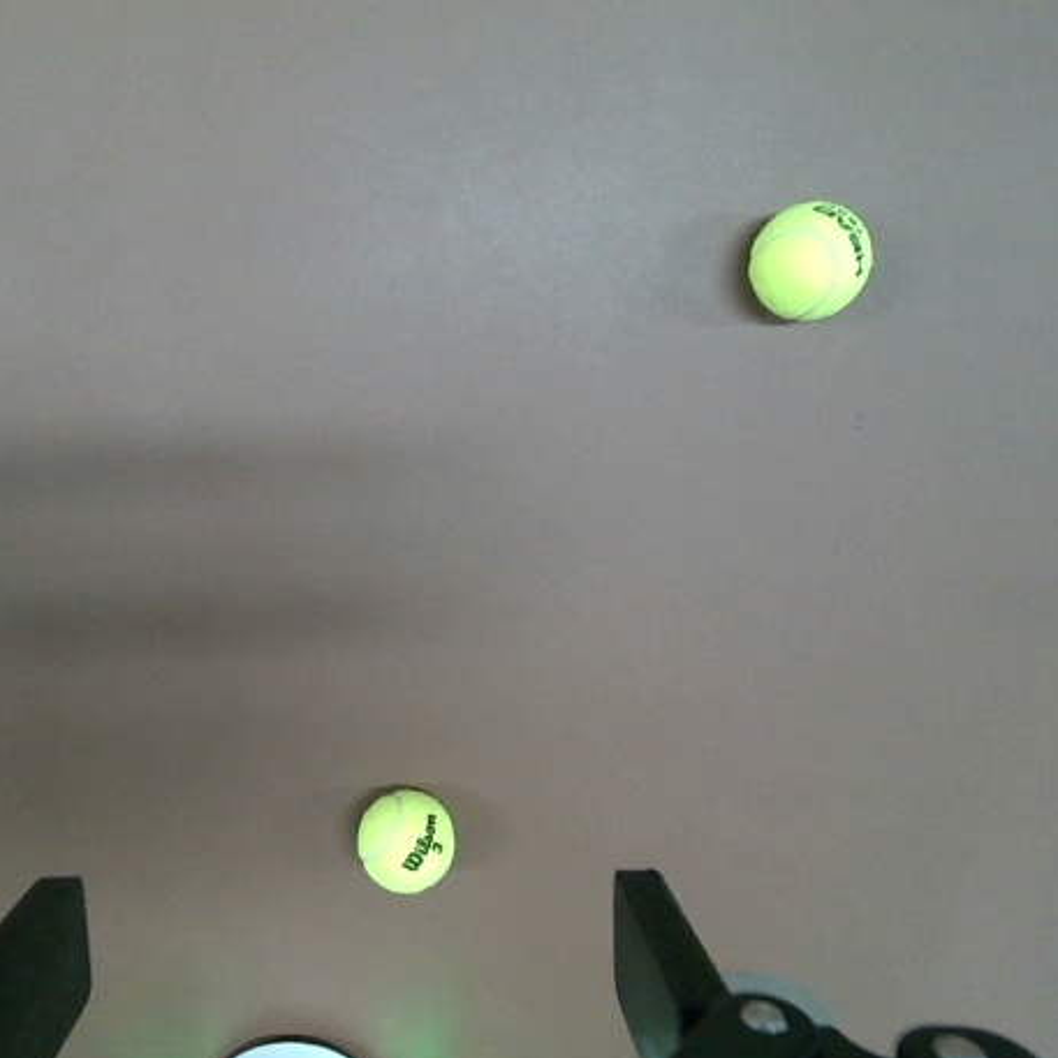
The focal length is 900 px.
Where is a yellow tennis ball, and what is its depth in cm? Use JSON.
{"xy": [813, 248], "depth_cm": 50.2}
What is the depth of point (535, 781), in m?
0.65
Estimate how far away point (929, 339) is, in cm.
56.9
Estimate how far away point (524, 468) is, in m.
0.59
